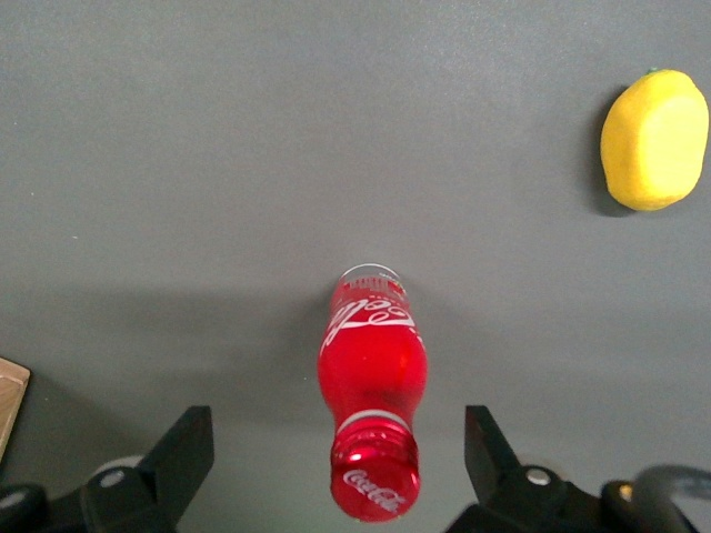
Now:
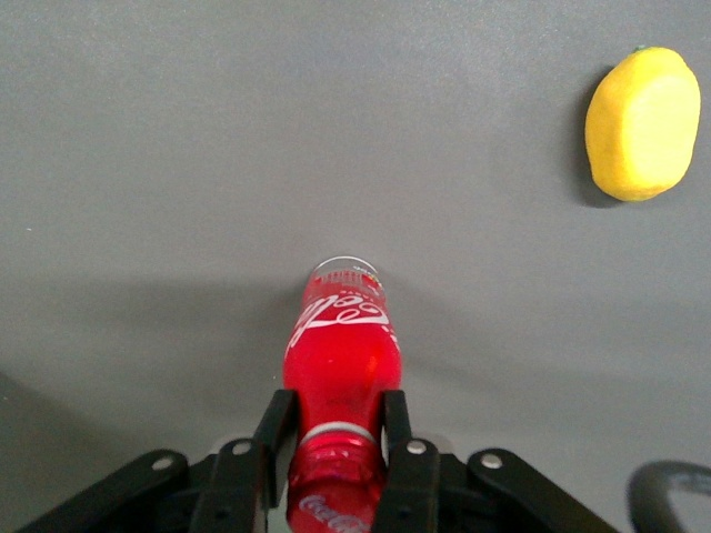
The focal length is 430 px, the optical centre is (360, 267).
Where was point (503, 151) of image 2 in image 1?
[524, 164]
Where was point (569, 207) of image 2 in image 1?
[585, 216]
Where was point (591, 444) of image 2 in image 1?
[605, 443]
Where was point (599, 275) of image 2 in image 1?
[613, 281]
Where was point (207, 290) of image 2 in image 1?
[242, 294]
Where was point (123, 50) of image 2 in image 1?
[170, 68]
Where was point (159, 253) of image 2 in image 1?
[197, 259]
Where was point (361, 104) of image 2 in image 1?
[392, 120]
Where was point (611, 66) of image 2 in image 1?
[625, 85]
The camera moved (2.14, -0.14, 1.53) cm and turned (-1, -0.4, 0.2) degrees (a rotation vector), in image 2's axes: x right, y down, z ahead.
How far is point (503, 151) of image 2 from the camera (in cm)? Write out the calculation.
In image 1: (524, 164)
Lens distortion: small
With the camera's turn undone = (524, 164) rotated by (1, 0.4, -0.2) degrees = (528, 155)
Shift in x = 528 − 503 = 25 px
Pixels from centre = 528 − 360 = 168 px
Depth = (focal length × move right − pixels from centre × move ahead) ÷ shift = (430 × 2.14 − 168 × 1.53) ÷ 25 = (920.2 − 257.04) ÷ 25 = 663.16 ÷ 25 = 26.5 cm
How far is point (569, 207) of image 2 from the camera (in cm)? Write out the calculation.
In image 1: (585, 216)
Lens distortion: small
With the camera's turn undone = (585, 216) rotated by (1, 0.4, -0.2) degrees = (589, 207)
Shift in x = 589 − 569 = 20 px
Pixels from centre = 589 − 360 = 229 px
Depth = (focal length × move right − pixels from centre × move ahead) ÷ shift = (430 × 2.14 − 229 × 1.53) ÷ 20 = (920.2 − 350.37) ÷ 20 = 569.83 ÷ 20 = 28.5 cm
